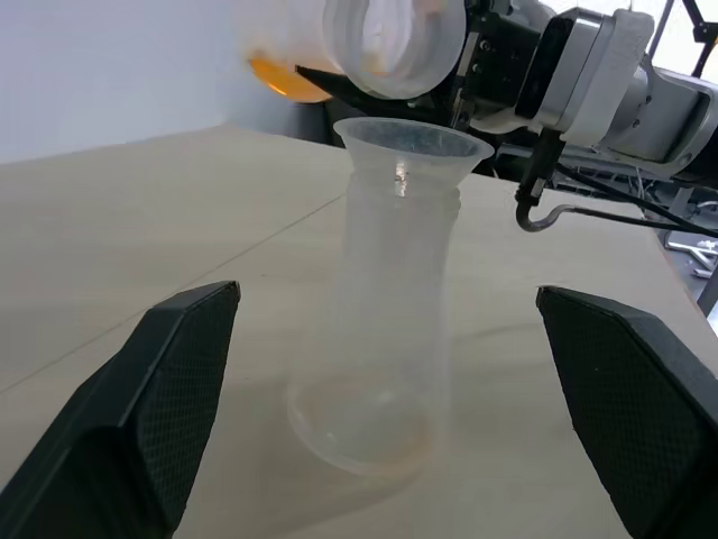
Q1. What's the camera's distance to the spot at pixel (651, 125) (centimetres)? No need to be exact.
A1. Its depth is about 23 centimetres.

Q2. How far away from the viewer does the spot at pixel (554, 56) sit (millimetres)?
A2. 187 millimetres from the camera.

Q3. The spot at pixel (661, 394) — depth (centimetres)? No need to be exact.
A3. It's 6 centimetres away.

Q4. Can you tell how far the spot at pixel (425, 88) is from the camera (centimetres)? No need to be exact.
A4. I'd say 20 centimetres.

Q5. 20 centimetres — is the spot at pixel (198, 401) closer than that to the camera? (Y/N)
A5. Y.

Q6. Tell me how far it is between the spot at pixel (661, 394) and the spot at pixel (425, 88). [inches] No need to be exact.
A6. Roughly 7 inches in a straight line.

